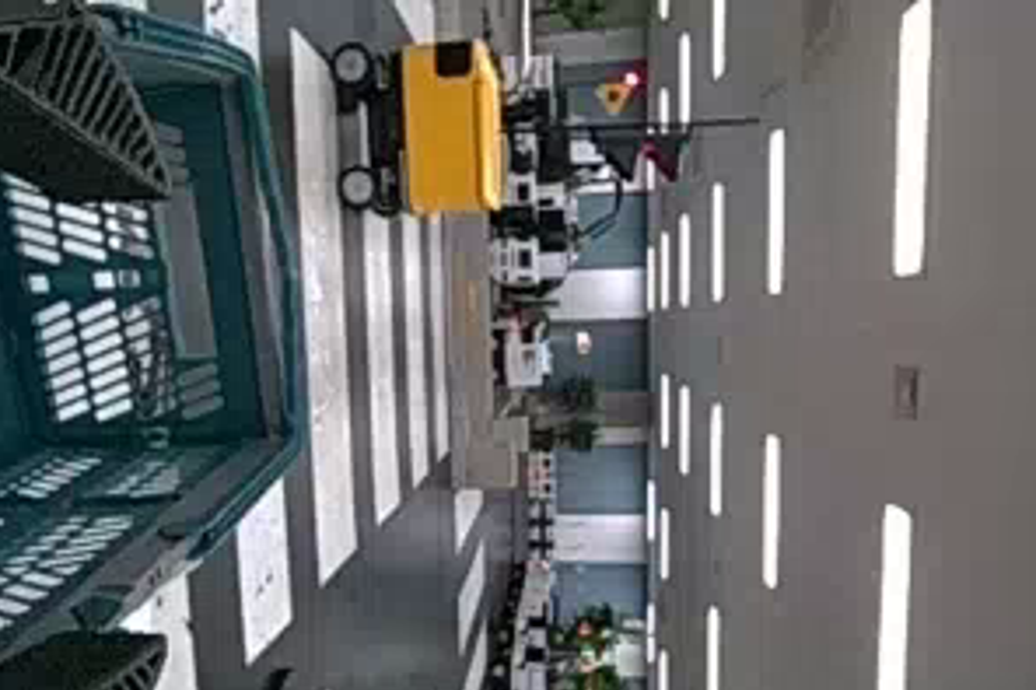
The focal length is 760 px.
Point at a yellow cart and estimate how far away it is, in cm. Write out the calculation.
Pixel: (428, 89)
Endpoints: (418, 47), (418, 211)
Apparent size = 211 - 47 = 164 px
Actual size ≈ 69.9 cm
Distance from the camera = focal length * actual size / apparent size = 760 * 69.9 / 164 = 323.9 cm
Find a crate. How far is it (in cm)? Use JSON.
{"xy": [61, 341], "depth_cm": 40.5}
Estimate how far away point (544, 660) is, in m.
9.55
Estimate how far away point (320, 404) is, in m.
3.18
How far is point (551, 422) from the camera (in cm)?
1379.6
